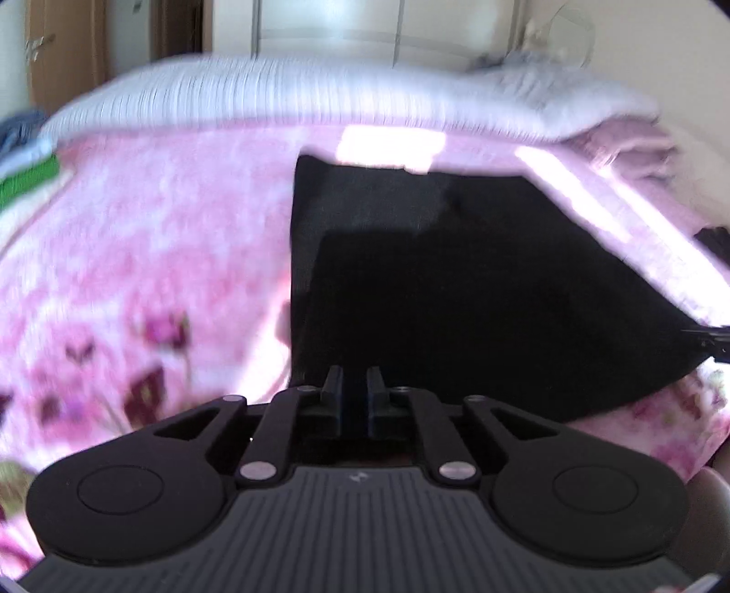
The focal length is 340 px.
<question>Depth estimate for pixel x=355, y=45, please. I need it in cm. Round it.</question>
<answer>Approx. 149 cm.</answer>
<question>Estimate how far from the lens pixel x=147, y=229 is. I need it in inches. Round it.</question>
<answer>Approx. 13 in.</answer>
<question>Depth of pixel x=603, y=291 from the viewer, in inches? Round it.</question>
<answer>Approx. 12 in.</answer>
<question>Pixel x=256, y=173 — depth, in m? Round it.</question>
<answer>Approx. 0.46 m.</answer>
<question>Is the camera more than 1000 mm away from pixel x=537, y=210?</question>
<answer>No.</answer>
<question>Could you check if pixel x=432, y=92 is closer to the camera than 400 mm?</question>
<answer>No.</answer>
